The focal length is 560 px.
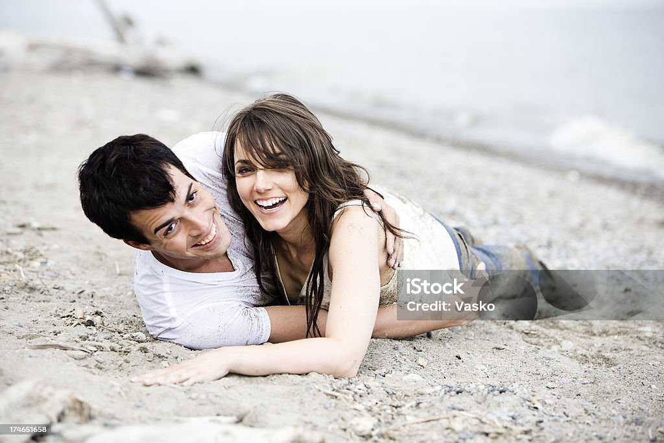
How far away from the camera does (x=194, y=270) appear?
3.50 m

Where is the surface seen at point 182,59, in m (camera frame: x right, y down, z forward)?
(-4.67, -5.05, 17.61)

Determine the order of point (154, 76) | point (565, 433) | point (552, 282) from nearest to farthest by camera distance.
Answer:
point (565, 433), point (552, 282), point (154, 76)

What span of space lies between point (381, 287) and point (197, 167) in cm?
142

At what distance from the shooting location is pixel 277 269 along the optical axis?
3764mm

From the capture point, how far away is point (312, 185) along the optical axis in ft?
10.9

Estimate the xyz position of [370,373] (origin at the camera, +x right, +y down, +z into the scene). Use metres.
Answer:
(0.23, 0.90, 3.32)

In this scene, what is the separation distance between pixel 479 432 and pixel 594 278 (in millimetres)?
3522

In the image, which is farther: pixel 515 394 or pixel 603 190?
pixel 603 190

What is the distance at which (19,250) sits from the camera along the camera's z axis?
4.68m

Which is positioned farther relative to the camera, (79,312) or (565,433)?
(79,312)

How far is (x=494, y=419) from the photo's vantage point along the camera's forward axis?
274cm

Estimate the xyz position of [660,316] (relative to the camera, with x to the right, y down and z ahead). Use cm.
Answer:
(276, 80, 473)

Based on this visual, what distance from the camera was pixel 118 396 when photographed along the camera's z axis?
2.62m

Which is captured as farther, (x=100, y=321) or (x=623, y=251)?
(x=623, y=251)

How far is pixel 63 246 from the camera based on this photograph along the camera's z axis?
5027 millimetres

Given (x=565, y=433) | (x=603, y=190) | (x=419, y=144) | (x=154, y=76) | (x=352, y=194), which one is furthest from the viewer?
(x=154, y=76)

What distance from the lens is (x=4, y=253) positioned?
14.9ft

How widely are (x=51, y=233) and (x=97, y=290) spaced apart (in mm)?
1371

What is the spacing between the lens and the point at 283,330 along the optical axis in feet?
11.6

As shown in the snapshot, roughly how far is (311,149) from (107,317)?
5.92 feet

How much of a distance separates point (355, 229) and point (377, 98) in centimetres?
1571

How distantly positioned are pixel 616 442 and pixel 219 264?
93.8 inches
